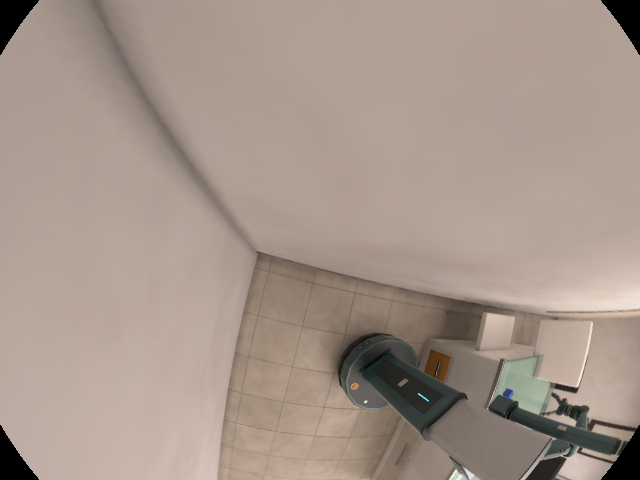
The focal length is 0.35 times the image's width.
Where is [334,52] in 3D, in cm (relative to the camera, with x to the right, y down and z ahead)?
(0.8, -10.1, 9.0)

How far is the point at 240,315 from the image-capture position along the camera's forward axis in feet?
4.08

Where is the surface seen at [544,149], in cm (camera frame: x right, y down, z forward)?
(15.9, -6.4, 9.0)

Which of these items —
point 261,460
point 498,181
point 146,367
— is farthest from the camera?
point 261,460

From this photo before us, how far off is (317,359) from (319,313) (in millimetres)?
329

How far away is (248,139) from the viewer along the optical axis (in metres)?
0.19

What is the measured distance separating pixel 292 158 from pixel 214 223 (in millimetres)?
330

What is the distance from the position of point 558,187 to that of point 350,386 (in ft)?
4.54

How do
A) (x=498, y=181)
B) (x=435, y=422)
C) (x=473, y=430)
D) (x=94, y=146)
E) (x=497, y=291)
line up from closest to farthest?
(x=94, y=146), (x=498, y=181), (x=473, y=430), (x=435, y=422), (x=497, y=291)

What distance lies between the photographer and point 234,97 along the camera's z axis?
0.14 metres

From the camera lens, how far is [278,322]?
1361 millimetres

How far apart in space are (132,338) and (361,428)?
6.091ft

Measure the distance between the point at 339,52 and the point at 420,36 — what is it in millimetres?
44

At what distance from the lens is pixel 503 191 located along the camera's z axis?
157 mm

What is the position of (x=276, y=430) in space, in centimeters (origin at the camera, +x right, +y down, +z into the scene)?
(-32.2, 141.2, 120.2)

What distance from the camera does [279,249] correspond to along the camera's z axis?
3.169 ft

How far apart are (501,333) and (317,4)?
1.89 meters

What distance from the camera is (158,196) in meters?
0.22

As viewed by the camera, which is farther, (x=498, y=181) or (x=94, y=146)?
(x=498, y=181)

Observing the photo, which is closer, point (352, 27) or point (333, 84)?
point (352, 27)

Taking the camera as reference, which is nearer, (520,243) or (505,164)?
(505,164)

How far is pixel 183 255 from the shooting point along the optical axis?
13.40 inches

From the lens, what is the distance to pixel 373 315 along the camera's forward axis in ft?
4.86
